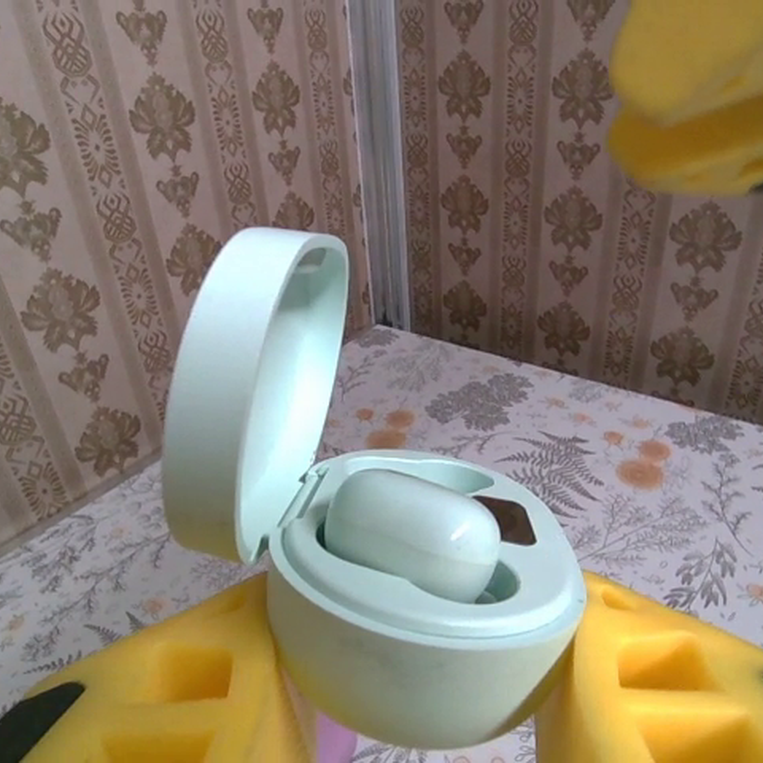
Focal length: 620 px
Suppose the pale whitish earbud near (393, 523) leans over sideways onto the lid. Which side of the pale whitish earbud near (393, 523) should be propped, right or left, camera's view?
Left
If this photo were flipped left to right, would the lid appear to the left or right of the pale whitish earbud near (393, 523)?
Right
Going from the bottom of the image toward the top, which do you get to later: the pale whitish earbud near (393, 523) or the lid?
The lid
